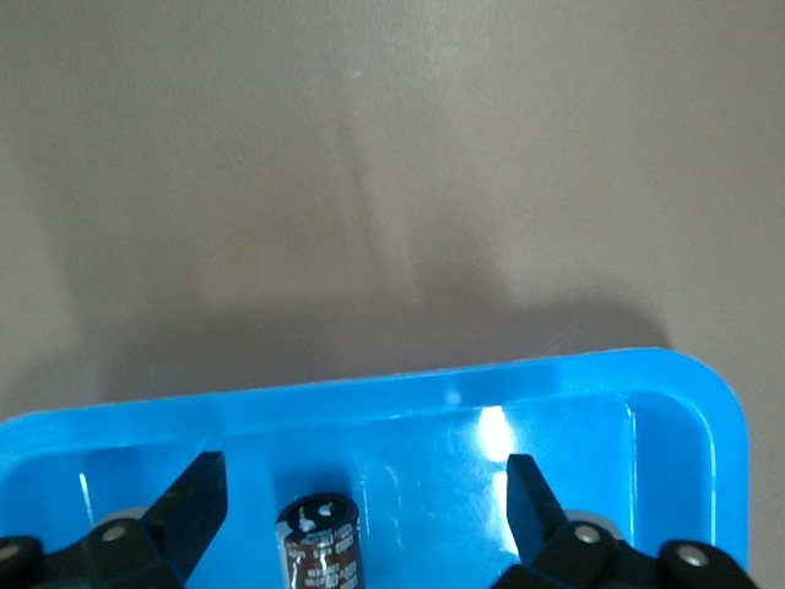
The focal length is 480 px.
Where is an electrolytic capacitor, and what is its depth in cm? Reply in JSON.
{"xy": [320, 547], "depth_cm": 16.0}
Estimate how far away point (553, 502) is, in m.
0.120
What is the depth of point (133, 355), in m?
0.181
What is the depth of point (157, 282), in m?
0.177
